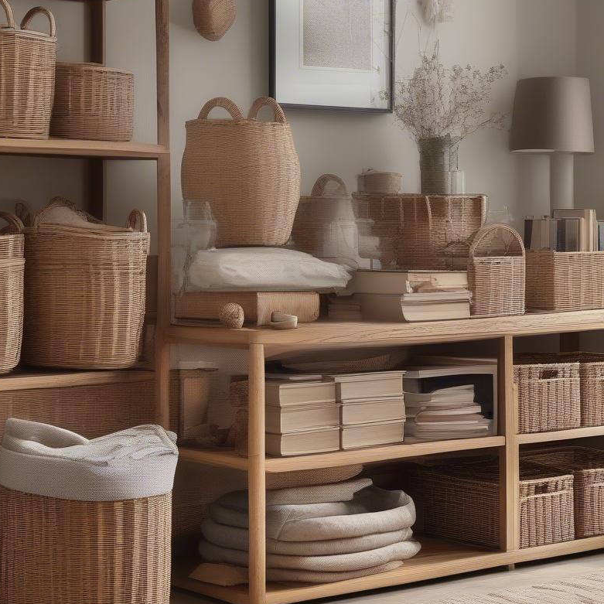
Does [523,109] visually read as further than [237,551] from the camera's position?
Yes

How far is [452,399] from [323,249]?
557 millimetres

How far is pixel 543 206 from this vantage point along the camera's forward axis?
4295 millimetres

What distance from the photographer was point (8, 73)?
9.37 ft

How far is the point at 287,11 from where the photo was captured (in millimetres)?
3657

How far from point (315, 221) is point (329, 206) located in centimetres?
6

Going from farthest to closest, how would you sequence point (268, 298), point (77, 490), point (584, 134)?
point (584, 134)
point (268, 298)
point (77, 490)

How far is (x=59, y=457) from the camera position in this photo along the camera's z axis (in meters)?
2.70

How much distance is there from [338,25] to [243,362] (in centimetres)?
122

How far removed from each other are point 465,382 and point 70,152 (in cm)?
128

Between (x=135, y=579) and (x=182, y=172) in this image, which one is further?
(x=182, y=172)

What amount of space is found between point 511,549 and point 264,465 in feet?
2.91

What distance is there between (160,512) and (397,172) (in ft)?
5.00

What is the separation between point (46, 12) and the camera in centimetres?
301

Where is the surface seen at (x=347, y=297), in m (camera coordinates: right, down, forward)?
(0.13, -0.01, 3.42)

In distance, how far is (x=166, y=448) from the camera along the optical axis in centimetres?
283

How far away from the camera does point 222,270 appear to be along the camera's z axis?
10.2ft

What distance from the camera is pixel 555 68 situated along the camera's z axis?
429cm

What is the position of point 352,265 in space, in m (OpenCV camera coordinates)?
(0.14, -0.10, 3.42)

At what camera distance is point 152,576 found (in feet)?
9.03

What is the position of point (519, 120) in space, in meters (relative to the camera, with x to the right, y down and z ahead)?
(0.72, -0.60, 4.02)

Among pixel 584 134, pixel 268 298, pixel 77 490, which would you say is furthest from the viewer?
pixel 584 134

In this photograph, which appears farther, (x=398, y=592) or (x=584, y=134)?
(x=584, y=134)
